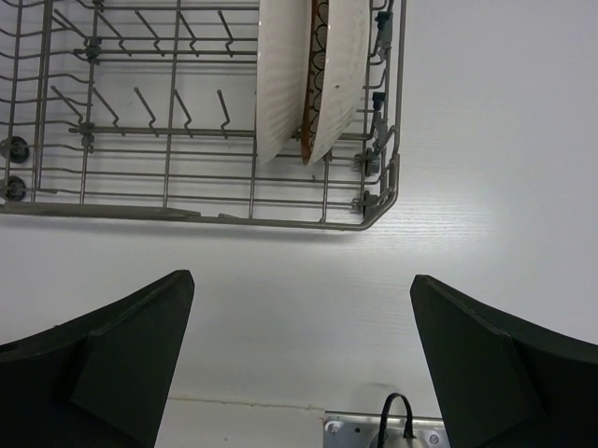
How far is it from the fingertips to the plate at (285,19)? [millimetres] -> 209mm
